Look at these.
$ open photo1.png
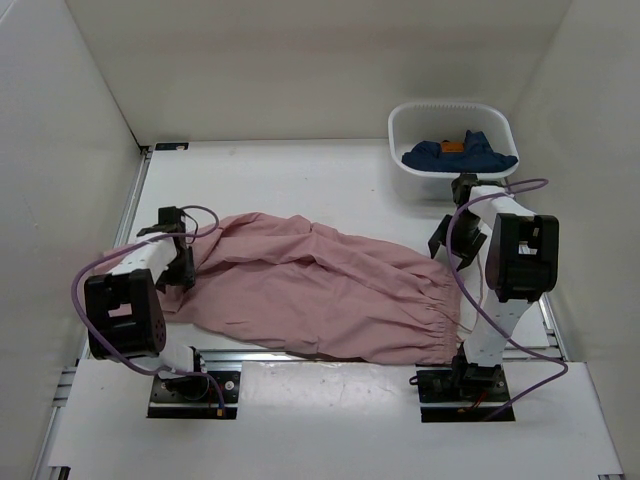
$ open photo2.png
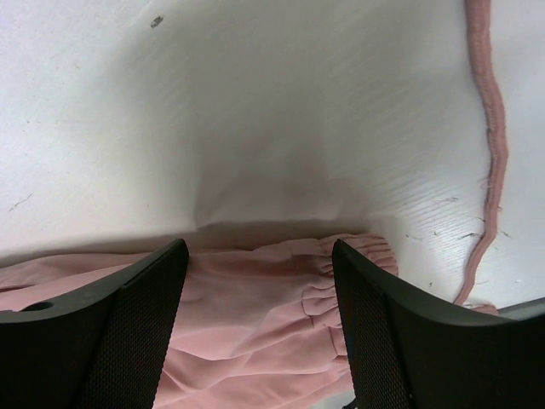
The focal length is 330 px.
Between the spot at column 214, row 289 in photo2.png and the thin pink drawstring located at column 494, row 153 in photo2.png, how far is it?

130 mm

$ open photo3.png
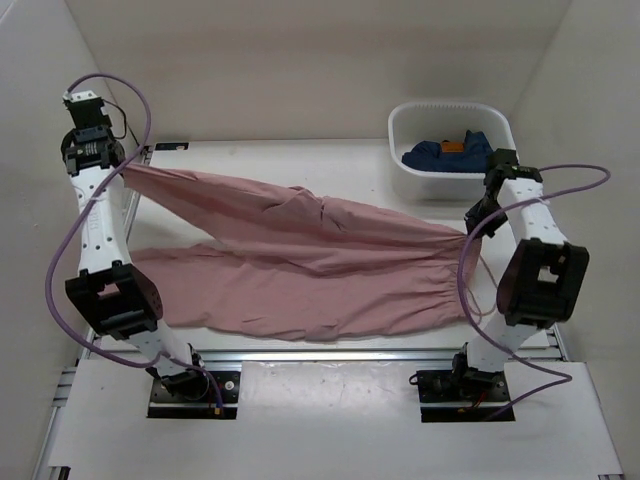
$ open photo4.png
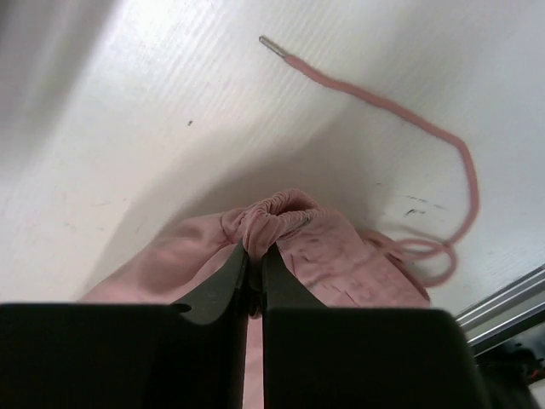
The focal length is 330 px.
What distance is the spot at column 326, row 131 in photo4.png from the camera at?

225 mm

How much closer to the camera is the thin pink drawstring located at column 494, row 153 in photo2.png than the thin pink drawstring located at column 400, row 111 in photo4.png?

81 mm

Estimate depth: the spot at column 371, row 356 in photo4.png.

31 mm

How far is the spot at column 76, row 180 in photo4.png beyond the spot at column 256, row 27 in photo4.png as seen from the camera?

61 mm

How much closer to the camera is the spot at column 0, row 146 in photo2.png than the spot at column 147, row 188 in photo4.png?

138 mm

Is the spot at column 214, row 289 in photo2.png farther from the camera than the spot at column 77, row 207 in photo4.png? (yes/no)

No

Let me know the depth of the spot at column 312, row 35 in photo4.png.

193 mm

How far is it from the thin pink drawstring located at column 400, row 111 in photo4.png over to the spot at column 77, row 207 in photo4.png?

253 mm

